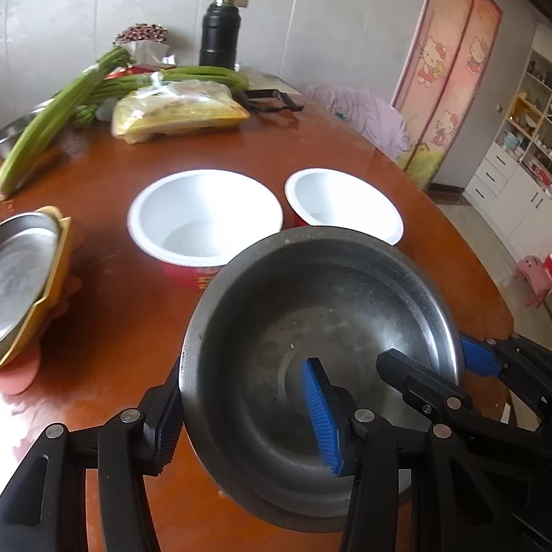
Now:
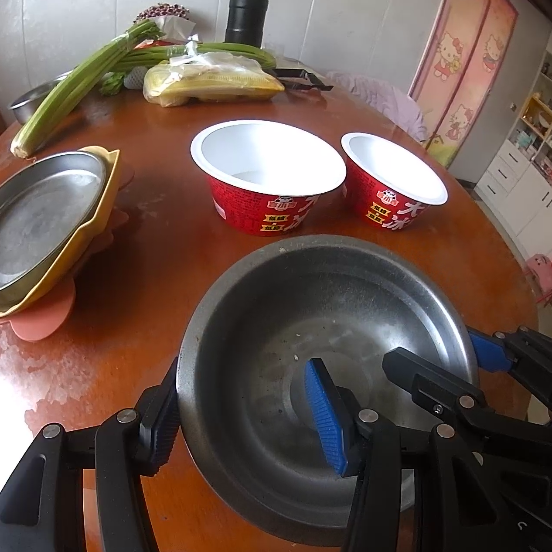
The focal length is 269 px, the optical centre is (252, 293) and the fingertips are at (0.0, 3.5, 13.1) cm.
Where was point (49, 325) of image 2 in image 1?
[24, 380]
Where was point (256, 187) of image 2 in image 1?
[185, 257]
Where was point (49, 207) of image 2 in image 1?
[18, 268]
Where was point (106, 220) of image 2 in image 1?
[57, 293]
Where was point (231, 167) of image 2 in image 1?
[179, 219]
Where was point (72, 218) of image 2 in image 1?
[35, 283]
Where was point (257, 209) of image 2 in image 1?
[190, 274]
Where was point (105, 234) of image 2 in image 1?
[60, 303]
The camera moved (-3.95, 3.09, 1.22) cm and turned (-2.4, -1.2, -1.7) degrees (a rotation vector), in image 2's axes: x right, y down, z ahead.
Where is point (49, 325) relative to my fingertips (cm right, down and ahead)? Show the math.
Same point in image 1: (24, 380)
Lens distortion: too large to triangulate
Depth ≈ 11.1 cm
Right of the camera ≈ -10.6 cm
Down from the camera ≈ 1.6 cm
Offset = (right, down, depth) − fingertips = (-10.6, 1.6, 11.1) − (0.0, 3.5, 13.1) = (-10.6, -1.9, -2.0) cm
If I closed now, would that point be between the fingertips? no
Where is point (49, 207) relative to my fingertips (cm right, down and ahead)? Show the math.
Same point in image 1: (18, 268)
Lens distortion: too large to triangulate
Depth ≈ 15.6 cm
Right of the camera ≈ -15.6 cm
Down from the camera ≈ -6.6 cm
Offset = (right, down, depth) − fingertips = (-15.6, -6.6, 15.6) − (0.0, 3.5, 13.1) = (-15.6, -10.1, 2.5) cm
If I closed now, would that point be between the fingertips? no
